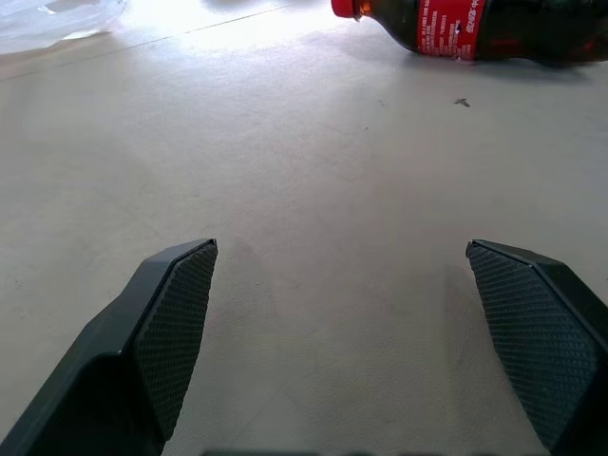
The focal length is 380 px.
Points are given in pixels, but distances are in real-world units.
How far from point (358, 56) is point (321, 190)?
0.404 ft

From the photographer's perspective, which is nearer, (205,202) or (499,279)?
(499,279)

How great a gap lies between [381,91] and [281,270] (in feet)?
0.41

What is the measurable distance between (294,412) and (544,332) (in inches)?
2.27

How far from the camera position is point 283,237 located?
12.9 centimetres

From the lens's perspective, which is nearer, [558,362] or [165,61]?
[558,362]

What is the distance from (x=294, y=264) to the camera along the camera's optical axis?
121 mm

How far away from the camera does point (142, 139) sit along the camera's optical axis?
18.0 centimetres

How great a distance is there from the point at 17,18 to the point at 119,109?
0.544 ft

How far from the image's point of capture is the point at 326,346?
0.10 meters

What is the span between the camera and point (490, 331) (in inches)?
3.60

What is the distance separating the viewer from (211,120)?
7.37 inches

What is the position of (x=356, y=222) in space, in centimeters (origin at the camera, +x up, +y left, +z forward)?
(0.2, -1.8, 13.1)

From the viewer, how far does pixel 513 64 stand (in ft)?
0.68

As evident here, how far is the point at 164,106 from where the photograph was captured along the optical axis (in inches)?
7.88

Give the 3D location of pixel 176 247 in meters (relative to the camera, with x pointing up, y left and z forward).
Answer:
(-0.004, 0.031, 0.091)

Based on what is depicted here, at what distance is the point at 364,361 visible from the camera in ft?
0.32

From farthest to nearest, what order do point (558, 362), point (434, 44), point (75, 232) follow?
point (434, 44), point (75, 232), point (558, 362)

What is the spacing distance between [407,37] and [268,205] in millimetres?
142

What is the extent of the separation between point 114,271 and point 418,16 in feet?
0.64

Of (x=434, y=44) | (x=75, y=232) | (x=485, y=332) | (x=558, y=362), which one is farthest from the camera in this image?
(x=434, y=44)

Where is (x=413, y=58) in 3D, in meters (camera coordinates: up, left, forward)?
(0.102, -0.065, 0.220)
